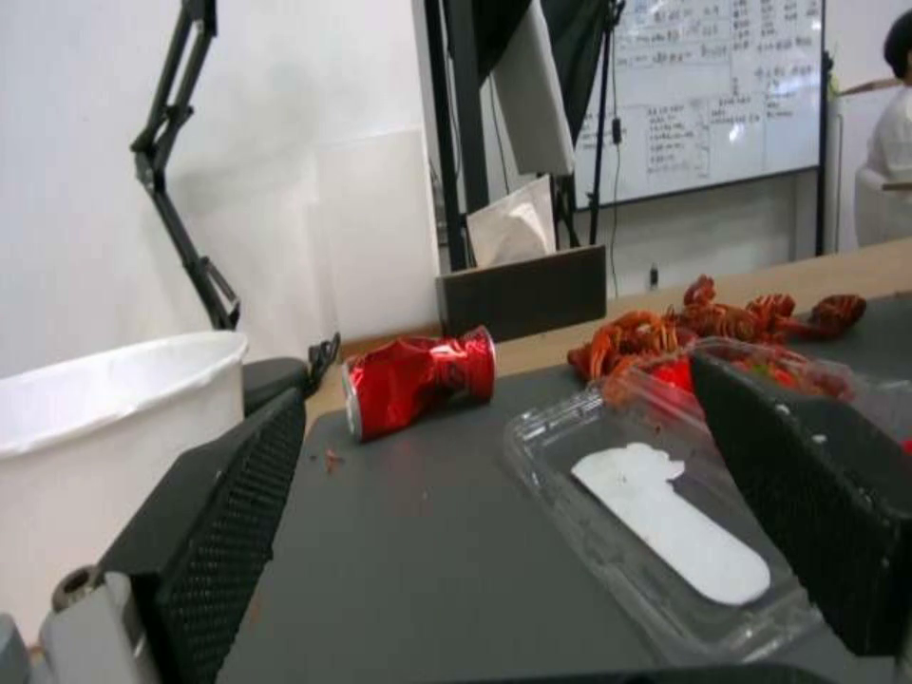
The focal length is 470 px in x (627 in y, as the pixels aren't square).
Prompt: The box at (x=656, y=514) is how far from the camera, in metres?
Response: 0.253

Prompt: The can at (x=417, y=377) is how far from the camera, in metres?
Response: 0.411

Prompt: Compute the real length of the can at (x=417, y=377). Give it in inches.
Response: 5.4

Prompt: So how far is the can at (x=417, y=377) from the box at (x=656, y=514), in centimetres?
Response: 21.8

